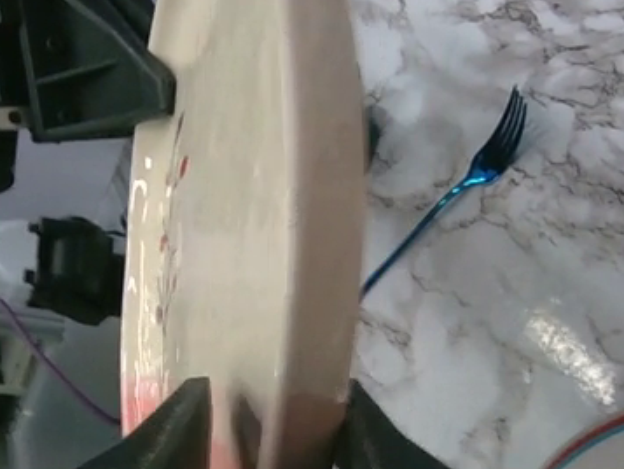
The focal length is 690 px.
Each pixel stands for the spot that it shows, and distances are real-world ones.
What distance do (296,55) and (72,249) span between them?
0.543 m

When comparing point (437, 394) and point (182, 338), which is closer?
point (182, 338)

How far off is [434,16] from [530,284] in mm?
203

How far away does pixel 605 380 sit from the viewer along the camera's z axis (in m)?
0.310

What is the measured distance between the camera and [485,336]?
0.372 m

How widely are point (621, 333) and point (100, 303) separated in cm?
46.4

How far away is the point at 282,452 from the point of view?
0.113m

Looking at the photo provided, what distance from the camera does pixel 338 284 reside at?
0.110 m

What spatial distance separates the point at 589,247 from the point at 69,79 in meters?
0.251

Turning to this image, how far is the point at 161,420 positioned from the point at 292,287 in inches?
1.32

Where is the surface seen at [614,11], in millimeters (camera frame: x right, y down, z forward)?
(151, -111, 355)

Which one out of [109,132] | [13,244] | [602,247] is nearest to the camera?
[109,132]

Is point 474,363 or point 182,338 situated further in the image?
point 474,363

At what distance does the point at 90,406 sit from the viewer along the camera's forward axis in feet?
2.749

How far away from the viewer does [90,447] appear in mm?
817

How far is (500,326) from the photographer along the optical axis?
0.365m

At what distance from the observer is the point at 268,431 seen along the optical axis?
0.369 feet

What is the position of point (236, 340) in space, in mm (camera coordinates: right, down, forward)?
(-18, 25, 162)

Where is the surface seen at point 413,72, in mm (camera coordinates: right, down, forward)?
(68, -107, 472)

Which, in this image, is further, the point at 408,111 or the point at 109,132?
the point at 408,111

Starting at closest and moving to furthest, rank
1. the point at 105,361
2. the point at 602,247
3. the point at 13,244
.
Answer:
1. the point at 602,247
2. the point at 13,244
3. the point at 105,361

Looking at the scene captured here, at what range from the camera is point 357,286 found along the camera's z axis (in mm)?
112

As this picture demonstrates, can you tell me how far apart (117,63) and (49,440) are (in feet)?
2.716
